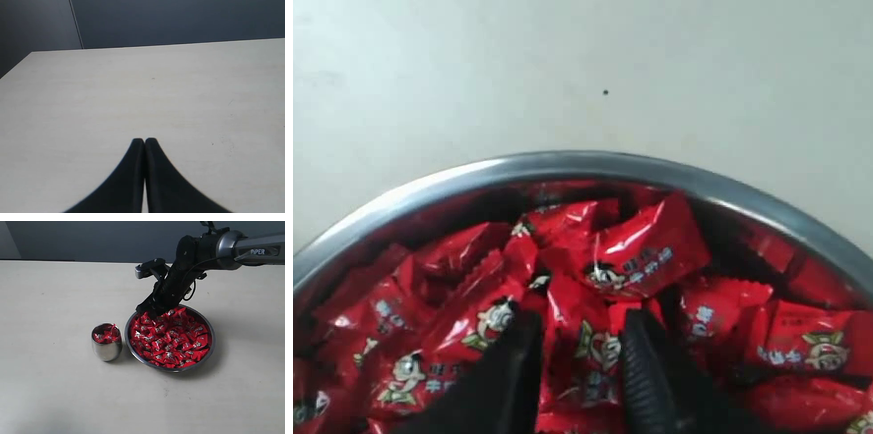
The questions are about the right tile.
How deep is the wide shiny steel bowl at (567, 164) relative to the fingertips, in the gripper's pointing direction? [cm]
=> 2.9 centimeters.
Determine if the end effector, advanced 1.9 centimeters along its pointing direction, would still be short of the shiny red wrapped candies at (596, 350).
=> Nope.
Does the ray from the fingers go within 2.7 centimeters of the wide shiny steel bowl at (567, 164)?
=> Nope.
